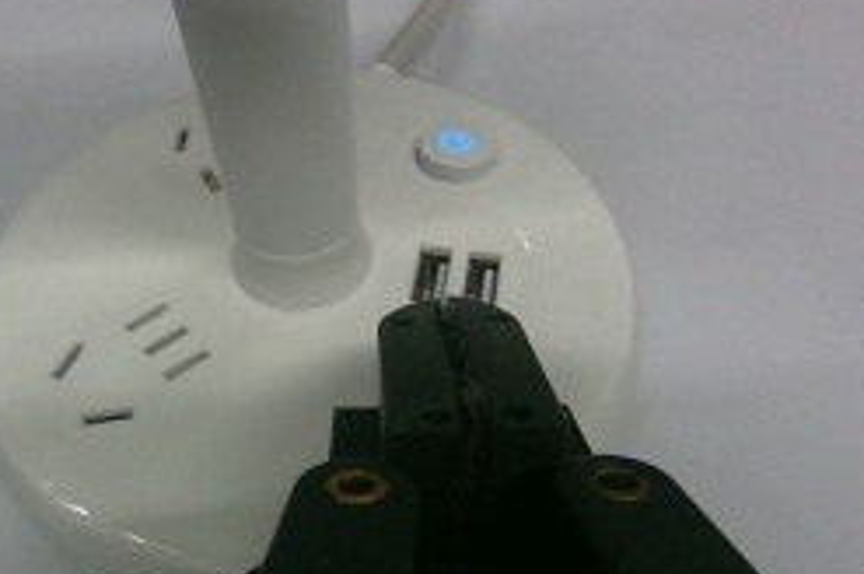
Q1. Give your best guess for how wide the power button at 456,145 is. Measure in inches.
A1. approx. 0.6 in

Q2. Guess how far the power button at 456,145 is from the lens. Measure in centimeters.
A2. approx. 14.9 cm

